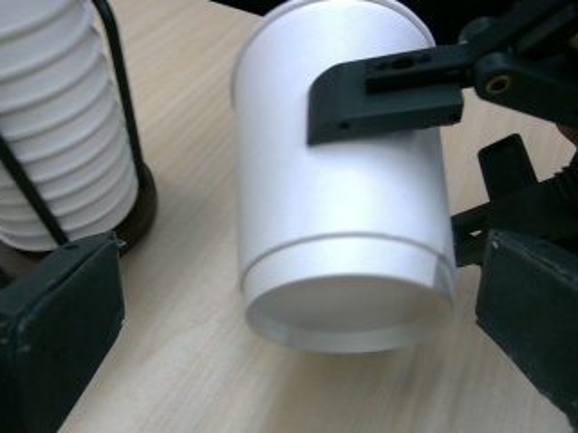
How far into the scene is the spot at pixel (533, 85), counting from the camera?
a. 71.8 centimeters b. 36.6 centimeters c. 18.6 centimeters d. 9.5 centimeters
d
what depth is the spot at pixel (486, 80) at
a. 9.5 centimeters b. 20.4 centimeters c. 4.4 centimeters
a
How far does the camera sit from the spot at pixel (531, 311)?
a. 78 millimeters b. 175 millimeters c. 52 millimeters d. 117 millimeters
a
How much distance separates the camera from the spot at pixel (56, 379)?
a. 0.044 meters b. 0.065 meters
b
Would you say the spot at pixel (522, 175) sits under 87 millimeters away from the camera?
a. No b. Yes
a
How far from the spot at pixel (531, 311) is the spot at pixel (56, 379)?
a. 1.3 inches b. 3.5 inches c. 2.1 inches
b
